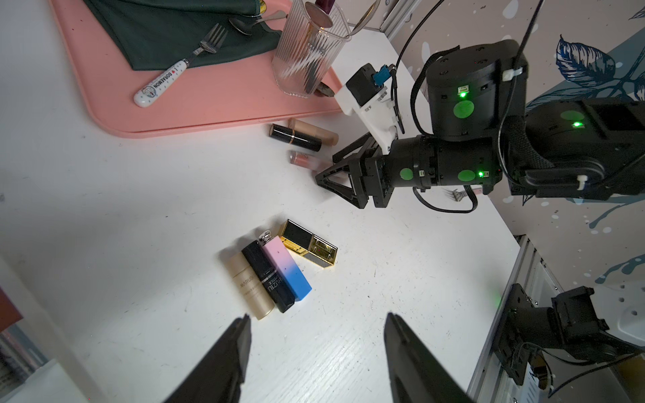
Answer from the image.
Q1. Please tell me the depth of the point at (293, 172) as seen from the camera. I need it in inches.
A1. Roughly 12.9 in.

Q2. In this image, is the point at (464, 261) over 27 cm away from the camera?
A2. yep

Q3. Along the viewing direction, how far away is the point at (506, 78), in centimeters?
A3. 18.0 cm.

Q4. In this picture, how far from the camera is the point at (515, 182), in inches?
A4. The depth is 8.1 in.

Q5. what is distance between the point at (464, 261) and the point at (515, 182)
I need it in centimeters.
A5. Close to 30.4 cm.

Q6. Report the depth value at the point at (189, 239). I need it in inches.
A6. Roughly 9.1 in.

